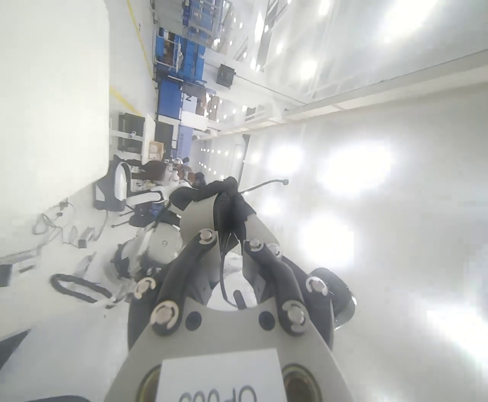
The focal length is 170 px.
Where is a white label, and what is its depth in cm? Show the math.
Position in the image: (249, 376)
Endpoints: (160, 375), (281, 375)
Apparent span = 281 − 160 = 121 px
True span ≈ 3.5 cm
Depth = focal length × true span / apparent span = 170 × 3.5 / 121 = 4.9 cm
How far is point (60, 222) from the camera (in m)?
1.632
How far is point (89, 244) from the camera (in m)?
2.266
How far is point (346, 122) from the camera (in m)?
3.889
